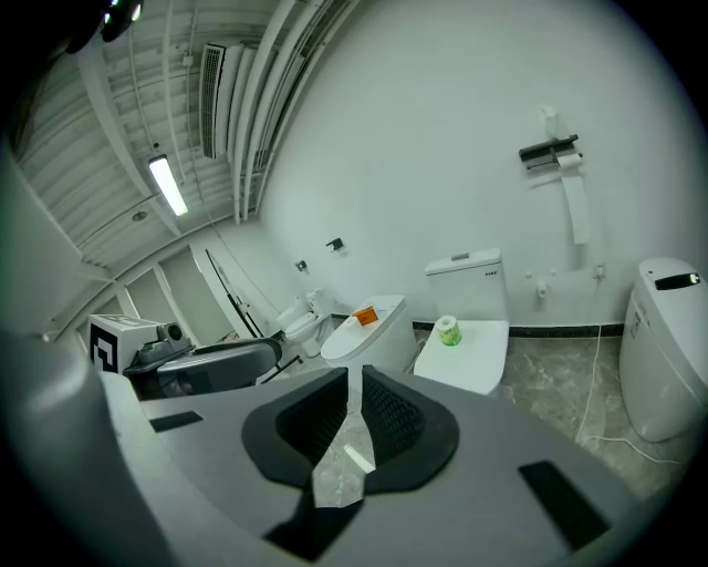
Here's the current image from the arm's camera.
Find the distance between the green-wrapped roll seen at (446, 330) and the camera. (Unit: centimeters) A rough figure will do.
That's 64 centimeters.
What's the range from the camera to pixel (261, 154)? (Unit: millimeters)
It's roughly 1725 millimeters from the lens.
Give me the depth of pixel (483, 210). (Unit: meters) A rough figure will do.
Close to 0.74 meters.
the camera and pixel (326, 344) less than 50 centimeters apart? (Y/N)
N
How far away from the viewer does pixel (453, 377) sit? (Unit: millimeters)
Roughly 530 millimeters.
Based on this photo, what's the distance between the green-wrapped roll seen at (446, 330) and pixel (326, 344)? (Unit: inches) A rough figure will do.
30 inches or so.
